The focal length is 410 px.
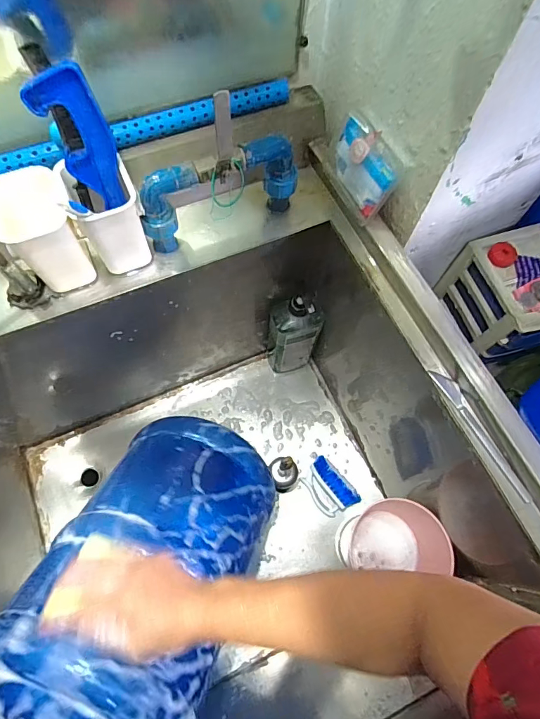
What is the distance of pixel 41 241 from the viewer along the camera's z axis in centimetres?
42.7

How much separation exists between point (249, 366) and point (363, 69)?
0.560 meters

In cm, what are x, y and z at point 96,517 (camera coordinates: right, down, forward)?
(-20.9, 19.1, 49.7)

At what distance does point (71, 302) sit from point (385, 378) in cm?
76.7

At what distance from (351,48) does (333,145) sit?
0.105 meters

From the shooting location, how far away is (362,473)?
0.815 m

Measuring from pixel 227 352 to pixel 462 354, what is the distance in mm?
530

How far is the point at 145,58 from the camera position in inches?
18.24

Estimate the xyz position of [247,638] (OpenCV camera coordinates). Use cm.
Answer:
(-2.0, 24.6, 36.3)

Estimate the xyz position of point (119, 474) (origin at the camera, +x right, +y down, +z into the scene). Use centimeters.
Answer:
(-20.9, 16.0, 57.5)

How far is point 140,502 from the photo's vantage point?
50.7 centimetres

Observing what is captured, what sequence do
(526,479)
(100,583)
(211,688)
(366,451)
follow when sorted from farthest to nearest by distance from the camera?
1. (366,451)
2. (211,688)
3. (526,479)
4. (100,583)

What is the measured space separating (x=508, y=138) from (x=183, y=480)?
21.80 inches

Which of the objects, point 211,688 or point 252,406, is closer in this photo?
point 211,688

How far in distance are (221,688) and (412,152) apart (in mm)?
810

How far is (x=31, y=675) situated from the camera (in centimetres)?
36.9

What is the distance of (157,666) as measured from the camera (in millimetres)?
401

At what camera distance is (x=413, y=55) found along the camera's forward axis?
416 millimetres

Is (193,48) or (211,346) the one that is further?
(211,346)

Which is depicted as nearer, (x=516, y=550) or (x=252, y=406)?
(x=516, y=550)

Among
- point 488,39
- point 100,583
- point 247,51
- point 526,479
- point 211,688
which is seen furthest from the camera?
point 211,688

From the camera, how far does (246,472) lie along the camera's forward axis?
606mm

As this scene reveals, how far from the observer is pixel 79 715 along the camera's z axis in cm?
36.4
